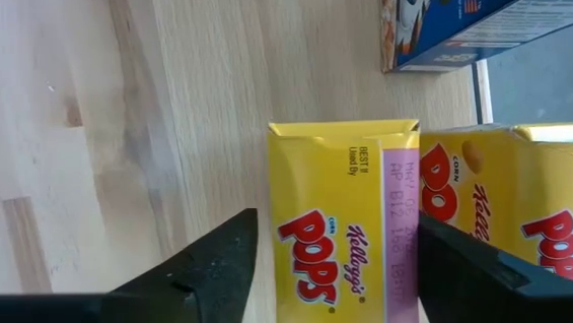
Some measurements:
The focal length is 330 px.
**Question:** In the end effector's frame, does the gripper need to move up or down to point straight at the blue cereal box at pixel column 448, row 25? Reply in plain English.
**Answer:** Move the gripper up.

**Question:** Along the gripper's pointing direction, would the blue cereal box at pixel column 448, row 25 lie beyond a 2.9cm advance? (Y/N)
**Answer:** Y

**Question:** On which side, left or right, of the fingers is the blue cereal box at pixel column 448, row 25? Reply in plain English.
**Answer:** Right, judging by the image.

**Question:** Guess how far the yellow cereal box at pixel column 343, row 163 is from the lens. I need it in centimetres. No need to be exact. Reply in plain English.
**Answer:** That's 9cm.

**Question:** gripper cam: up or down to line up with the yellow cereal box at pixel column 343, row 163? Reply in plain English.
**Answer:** The answer is up.

